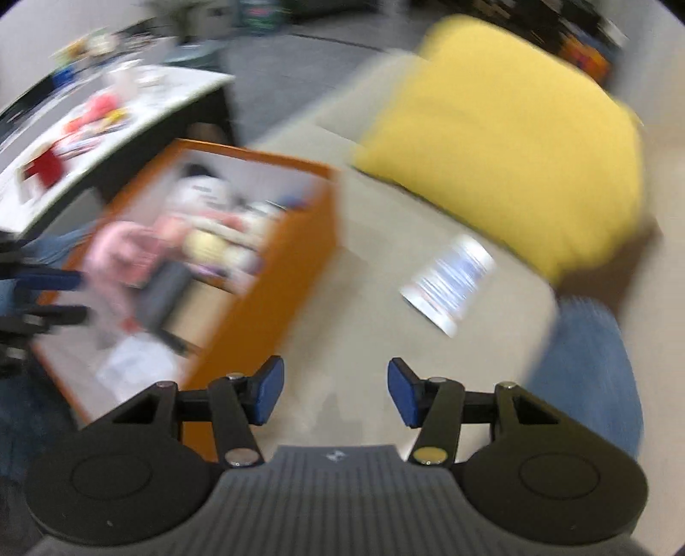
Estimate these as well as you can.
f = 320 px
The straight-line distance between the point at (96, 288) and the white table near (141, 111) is 24.0 inches.
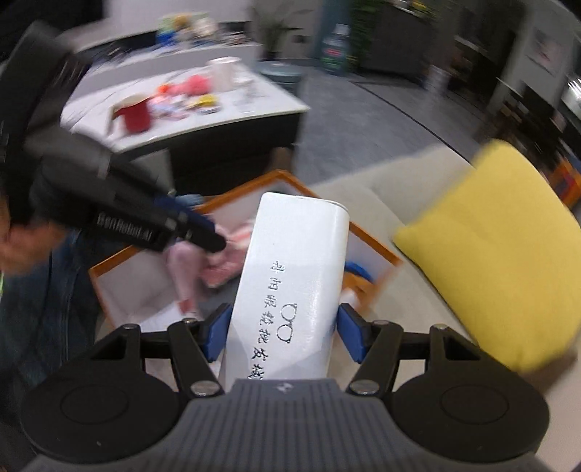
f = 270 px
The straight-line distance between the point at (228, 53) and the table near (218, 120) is 61.6 inches.
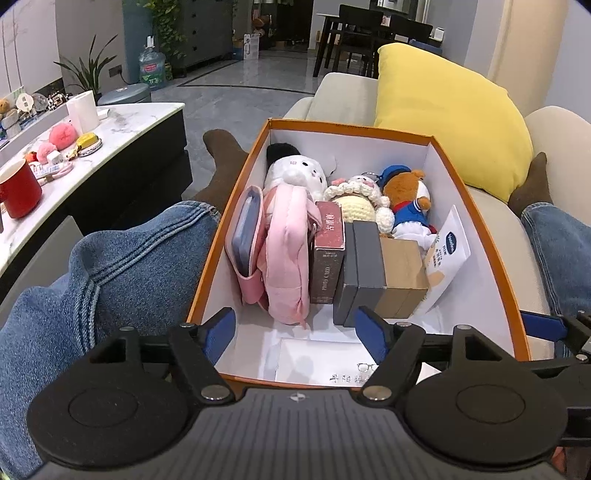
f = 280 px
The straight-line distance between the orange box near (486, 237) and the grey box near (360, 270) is 4.3 inches.
